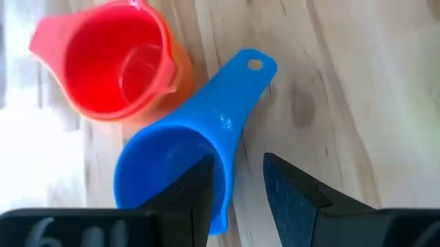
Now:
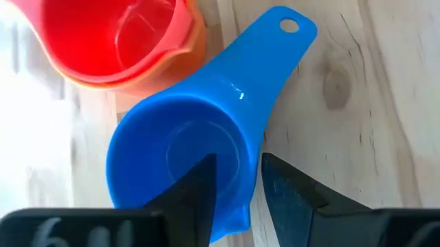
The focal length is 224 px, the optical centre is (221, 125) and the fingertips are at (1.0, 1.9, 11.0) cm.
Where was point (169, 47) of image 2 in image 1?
[160, 88]
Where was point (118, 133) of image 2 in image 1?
[123, 156]
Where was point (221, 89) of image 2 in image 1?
[203, 117]
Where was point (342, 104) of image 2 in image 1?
[308, 122]
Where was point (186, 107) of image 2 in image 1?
[176, 133]
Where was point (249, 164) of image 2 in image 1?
[225, 177]
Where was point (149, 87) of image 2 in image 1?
[146, 118]
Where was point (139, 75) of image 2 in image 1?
[138, 110]
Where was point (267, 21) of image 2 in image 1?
[237, 62]
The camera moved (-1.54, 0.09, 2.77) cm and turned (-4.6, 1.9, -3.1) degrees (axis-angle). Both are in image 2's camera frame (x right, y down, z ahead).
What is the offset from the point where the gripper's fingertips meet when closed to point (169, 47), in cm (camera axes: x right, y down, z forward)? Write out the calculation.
Match in image 1: (160, 88)
Lens distortion: small
Corrected for the turn = (160, 88) rotated by (4.6, -1.9, 3.1) degrees = (153, 65)
Shift in y = 65 - 47 = 18 px
Pixels from centre = 65 - 125 = -60 px
Depth = (focal length * move down - pixels from centre * move ahead) / shift = (224 * 0.09 - (-60) * 2.77) / 18 = (20.16 - (-166.2)) / 18 = 186.36 / 18 = 10.4 cm
Right of the camera = (x - centre x) * depth / focal length = (169 - 221) * 10.4 / 224 = -2.4 cm
Down from the camera = (y - centre y) * depth / focal length = (47 - 125) * 10.4 / 224 = -3.6 cm
From the fingertips = (right, down, depth) - fingertips = (-2.4, -3.6, 10.4) - (1.0, 1.9, 11.0) = (-3.4, -5.5, -0.6) cm
Between the fingers? no
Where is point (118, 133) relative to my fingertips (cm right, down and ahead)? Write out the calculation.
Match in image 1: (123, 156)
Lens distortion: small
Corrected for the turn = (123, 156) rotated by (4.6, -1.9, 3.1) degrees = (114, 133)
Shift in x = 114 - 118 = -4 px, too small to triangulate
Depth by eye ≈ 11.3 cm
Right of the camera = (x - centre x) * depth / focal length = (118 - 221) * 11.3 / 224 = -5.2 cm
Down from the camera = (y - centre y) * depth / focal length = (133 - 125) * 11.3 / 224 = 0.4 cm
From the fingertips = (right, down, depth) - fingertips = (-5.2, 0.4, 11.3) - (1.0, 1.9, 11.0) = (-6.2, -1.5, 0.3) cm
Between the fingers? no
